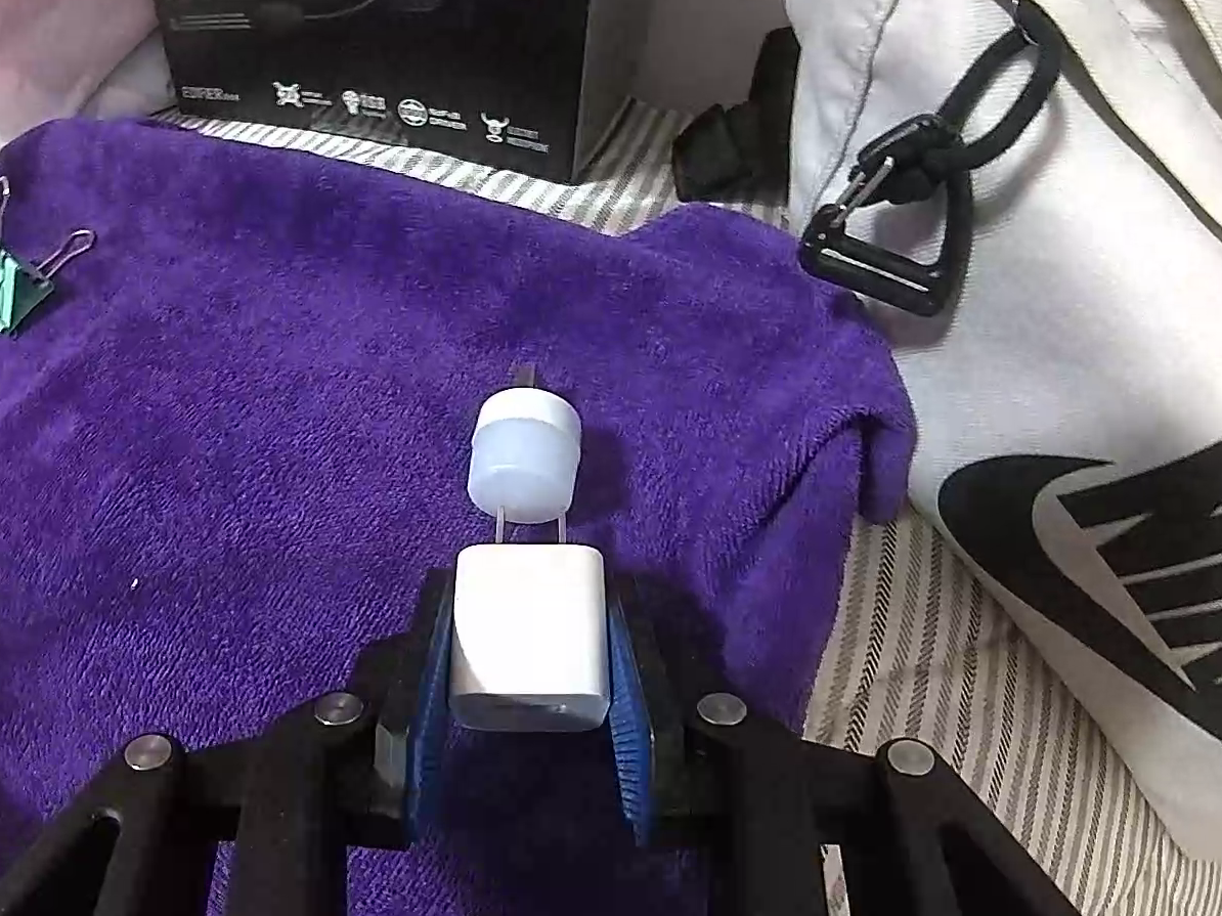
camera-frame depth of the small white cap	12.5 centimetres
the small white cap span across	2.3 centimetres
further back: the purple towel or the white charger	The purple towel
